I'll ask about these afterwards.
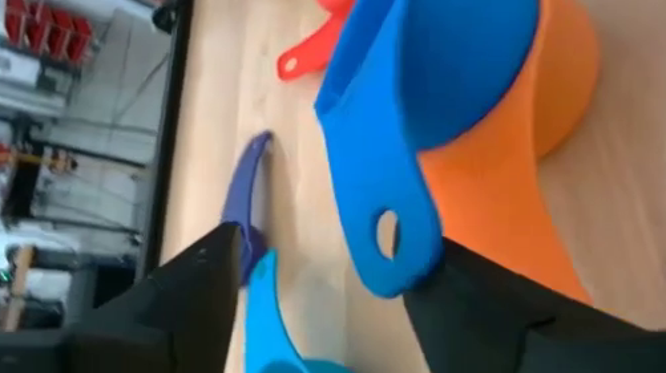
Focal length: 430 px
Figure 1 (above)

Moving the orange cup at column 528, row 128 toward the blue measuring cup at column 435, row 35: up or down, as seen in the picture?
up
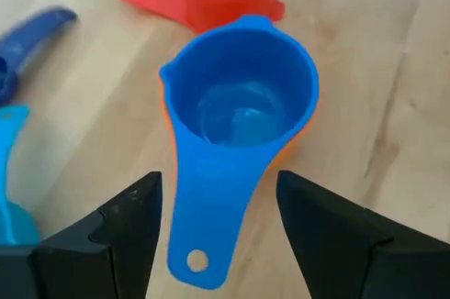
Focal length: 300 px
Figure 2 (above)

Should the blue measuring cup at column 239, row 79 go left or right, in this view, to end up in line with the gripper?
left
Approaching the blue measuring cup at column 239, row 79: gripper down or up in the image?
up
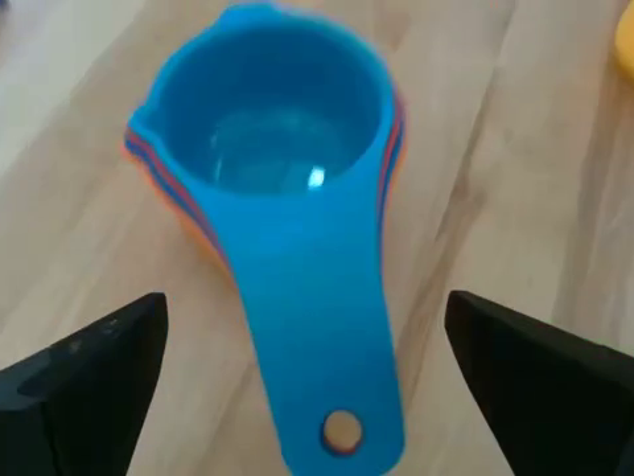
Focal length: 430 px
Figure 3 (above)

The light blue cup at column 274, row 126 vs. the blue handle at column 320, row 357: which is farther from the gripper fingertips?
the light blue cup
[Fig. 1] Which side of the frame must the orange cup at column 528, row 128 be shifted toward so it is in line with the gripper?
left
